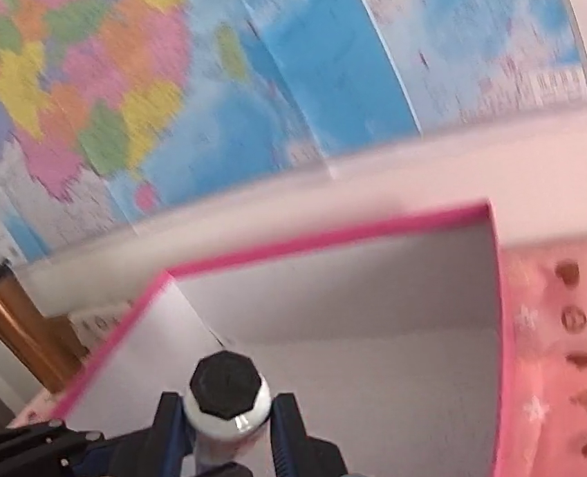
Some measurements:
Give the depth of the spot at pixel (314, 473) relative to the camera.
Its depth is about 7.9 centimeters.
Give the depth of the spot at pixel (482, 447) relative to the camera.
Its depth is about 21.5 centimeters.
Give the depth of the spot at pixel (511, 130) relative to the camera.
Its depth is about 25.3 centimeters.
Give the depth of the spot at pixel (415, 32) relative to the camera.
Its depth is about 24.5 centimeters.
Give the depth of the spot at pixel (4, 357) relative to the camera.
Its depth is about 104.9 centimeters.
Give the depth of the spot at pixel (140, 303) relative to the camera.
Its depth is about 35.5 centimeters.
